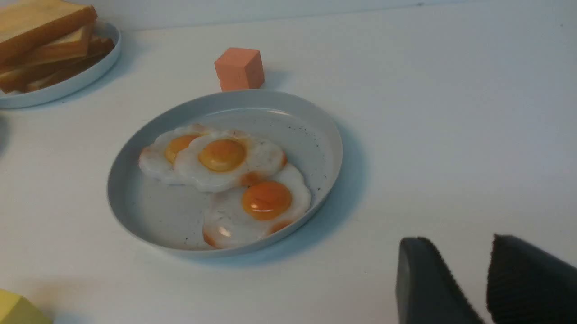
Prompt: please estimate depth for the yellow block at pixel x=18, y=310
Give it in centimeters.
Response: 23.5 centimeters, roughly.

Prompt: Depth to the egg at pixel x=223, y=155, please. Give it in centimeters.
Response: Estimated at 33.9 centimeters.

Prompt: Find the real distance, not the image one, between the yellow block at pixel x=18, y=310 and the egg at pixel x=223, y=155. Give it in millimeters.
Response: 171 millimeters

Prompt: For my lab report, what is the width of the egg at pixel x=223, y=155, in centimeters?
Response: 8.9 centimeters wide.

